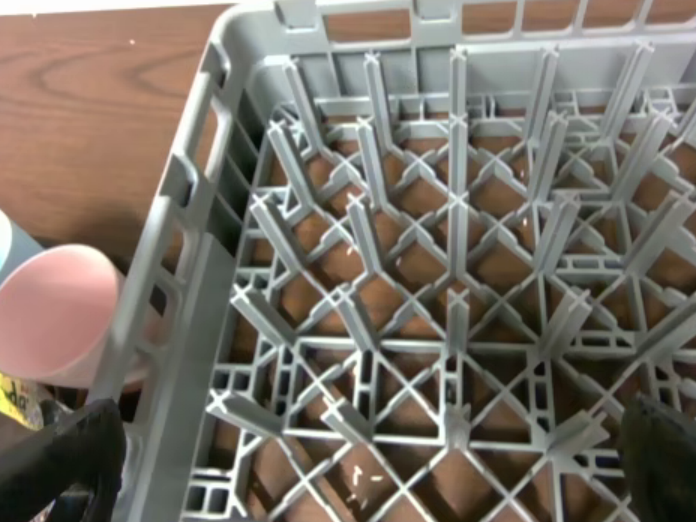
depth to the spot at [381, 215] = 344 mm
camera depth of the spot at [99, 465] = 88 mm
less depth (the spot at [146, 299] vs the spot at [375, 147]) = The spot at [146, 299]
depth at the spot at [693, 456] = 70 mm
